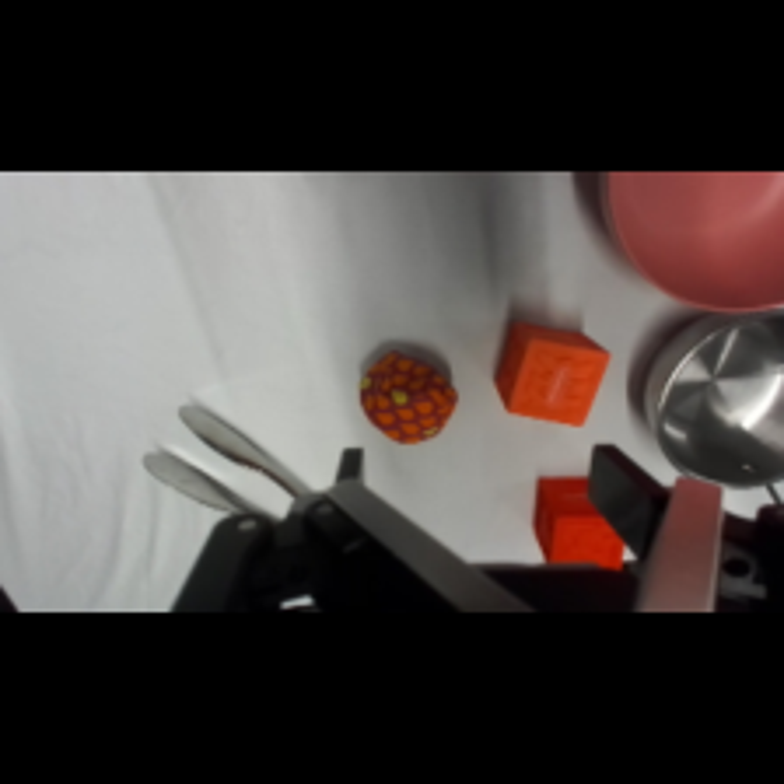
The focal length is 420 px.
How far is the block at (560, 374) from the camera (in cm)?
29.2
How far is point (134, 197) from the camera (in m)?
0.30
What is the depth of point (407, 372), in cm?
30.7
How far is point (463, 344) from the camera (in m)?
0.33
